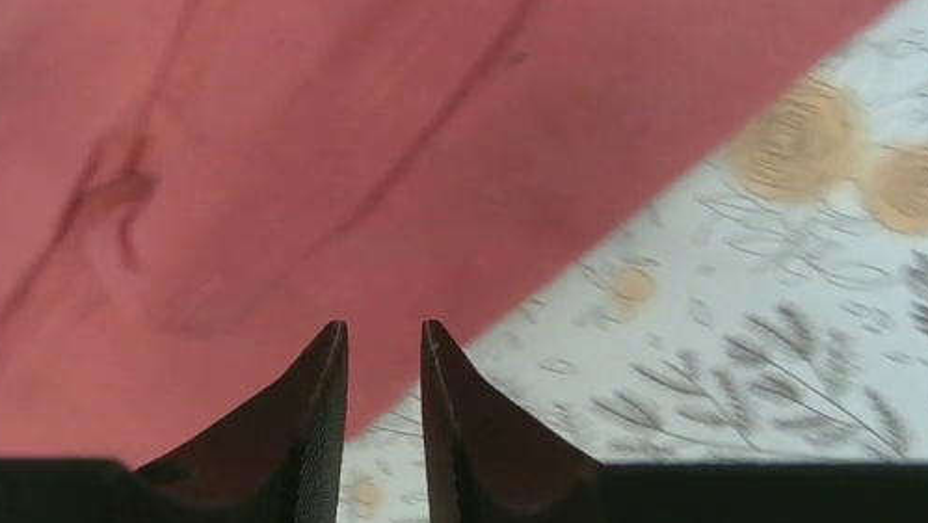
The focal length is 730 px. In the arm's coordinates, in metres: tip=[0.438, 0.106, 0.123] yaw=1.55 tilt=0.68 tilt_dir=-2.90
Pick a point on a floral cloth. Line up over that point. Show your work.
Floral cloth: at (787, 308)
Going straight down, the gripper lands at: (449, 235)
Error right in the picture ≈ 0.110 m
Error up in the picture ≈ -0.021 m
Picture right, in the arm's axes = (cos(yaw), sin(yaw)) = (cos(1.55), sin(1.55)) = (0.021, 1.000)
Picture up, in the arm's axes = (-sin(yaw), cos(yaw)) = (-1.000, 0.021)
Move = error right × picture right + error up × picture up = 0.110 × (0.021, 1.000) + (-0.021) × (-1.000, 0.021) = (0.023, 0.110) m
Goal = tip + move = (0.438, 0.106) + (0.023, 0.110) = (0.461, 0.216) m
Length of the move = √(0.023² + 0.110²) = 0.112 m
Lined up before the move (within 0.02 m)? 0.112 ≥ 0.02, so no
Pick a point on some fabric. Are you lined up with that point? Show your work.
Fabric: at (411, 34)
Going straight down, the gripper lands at: (449, 235)
Error right in the picture ≈ -0.012 m
Error up in the picture ≈ 0.066 m
Picture right, in the arm's axes = (cos(yaw), sin(yaw)) = (cos(1.55), sin(1.55)) = (0.021, 1.000)
Picture up, in the arm's axes = (-sin(yaw), cos(yaw)) = (-1.000, 0.021)
Move = error right × picture right + error up × picture up = -0.012 × (0.021, 1.000) + 0.066 × (-1.000, 0.021) = (-0.066, -0.011) m
Goal = tip + move = (0.438, 0.106) + (-0.066, -0.011) = (0.372, 0.095) m
Length of the move = √((-0.066)² + (-0.011)²) = 0.067 m
Lined up (within 0.02 m)? 0.067 ≥ 0.02, so no
